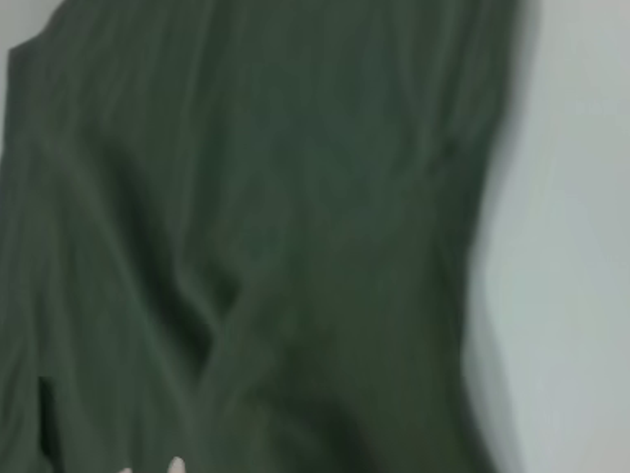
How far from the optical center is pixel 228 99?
50.5 cm

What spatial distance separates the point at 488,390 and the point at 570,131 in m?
0.083

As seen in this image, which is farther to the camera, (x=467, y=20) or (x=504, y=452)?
(x=467, y=20)

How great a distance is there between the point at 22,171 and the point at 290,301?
435mm

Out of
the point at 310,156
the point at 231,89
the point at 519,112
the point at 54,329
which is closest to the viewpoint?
the point at 519,112

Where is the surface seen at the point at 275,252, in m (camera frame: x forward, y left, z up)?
(0.407, 0.016, -0.007)

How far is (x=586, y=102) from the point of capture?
31.1 cm

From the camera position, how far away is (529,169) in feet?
1.046

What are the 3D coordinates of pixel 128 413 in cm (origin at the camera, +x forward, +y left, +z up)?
(46.1, 8.8, -8.4)

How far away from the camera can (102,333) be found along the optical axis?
52.1 centimetres

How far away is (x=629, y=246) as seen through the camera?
27.7cm

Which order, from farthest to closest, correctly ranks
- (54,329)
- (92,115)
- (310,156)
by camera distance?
(92,115) → (54,329) → (310,156)

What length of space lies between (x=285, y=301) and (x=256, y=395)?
0.040 m

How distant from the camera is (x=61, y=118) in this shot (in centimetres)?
71.4

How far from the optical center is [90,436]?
0.488 metres

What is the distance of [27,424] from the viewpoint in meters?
0.555

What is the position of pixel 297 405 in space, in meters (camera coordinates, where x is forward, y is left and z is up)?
(0.346, 0.006, -0.059)

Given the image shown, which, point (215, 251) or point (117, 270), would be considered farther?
point (117, 270)

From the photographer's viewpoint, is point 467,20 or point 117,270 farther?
point 117,270

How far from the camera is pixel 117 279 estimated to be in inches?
20.88

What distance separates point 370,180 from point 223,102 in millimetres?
156

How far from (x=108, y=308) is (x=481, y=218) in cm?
26.1

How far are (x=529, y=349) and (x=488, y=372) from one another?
0.016m
